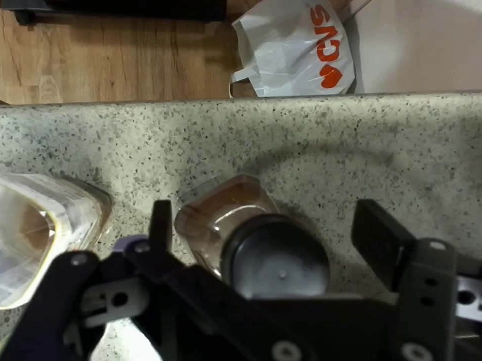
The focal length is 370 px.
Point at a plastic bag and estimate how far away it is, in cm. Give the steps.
Pixel: (292, 38)
Edge pixels: (238, 48), (349, 48)
Apparent size = 349 - 238 = 111 px
True size: about 30.0 cm
Distance from the camera = focal length * true size / apparent size = 370 * 30.0 / 111 = 100.0 cm
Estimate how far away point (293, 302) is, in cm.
9.6
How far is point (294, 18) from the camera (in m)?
0.965
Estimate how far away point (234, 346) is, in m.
0.073
